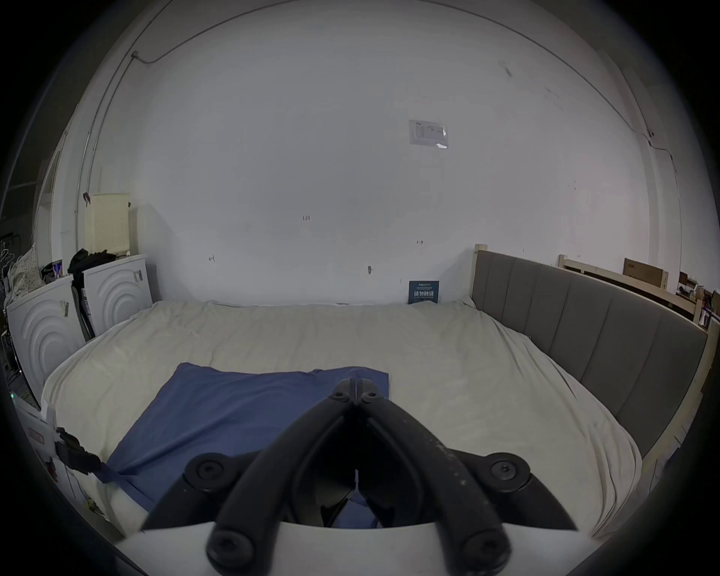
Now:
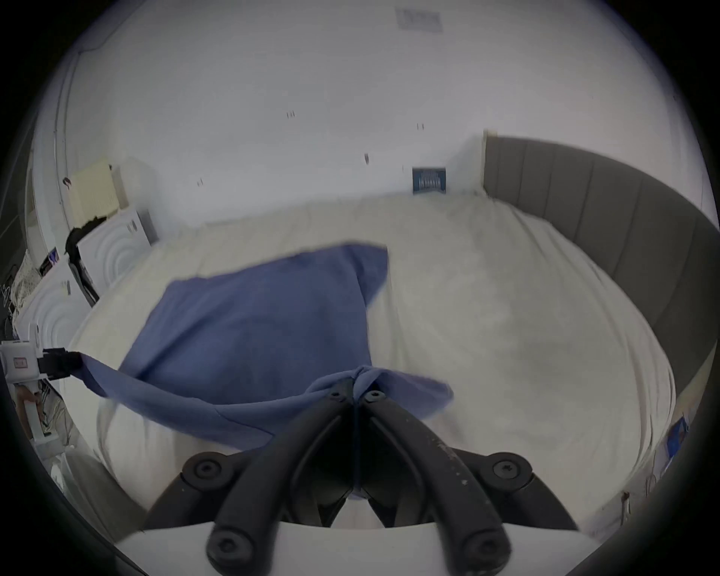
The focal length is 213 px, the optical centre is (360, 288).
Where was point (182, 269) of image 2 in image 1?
[192, 352]
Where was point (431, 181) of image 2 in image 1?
[425, 292]
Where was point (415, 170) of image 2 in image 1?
[412, 282]
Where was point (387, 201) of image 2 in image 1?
[386, 314]
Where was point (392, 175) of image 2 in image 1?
[390, 285]
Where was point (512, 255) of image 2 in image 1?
[493, 377]
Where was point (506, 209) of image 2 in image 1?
[491, 324]
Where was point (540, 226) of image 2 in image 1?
[520, 342]
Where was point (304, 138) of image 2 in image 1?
[316, 241]
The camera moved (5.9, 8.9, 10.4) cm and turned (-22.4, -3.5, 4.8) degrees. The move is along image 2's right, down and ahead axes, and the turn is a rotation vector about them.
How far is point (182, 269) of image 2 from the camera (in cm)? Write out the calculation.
In image 1: (192, 352)
Lens distortion: too large to triangulate
Depth by eye ≈ 54.7 cm
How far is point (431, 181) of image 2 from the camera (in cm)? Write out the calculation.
In image 1: (425, 292)
Lens distortion: too large to triangulate
Depth by eye ≈ 97.0 cm
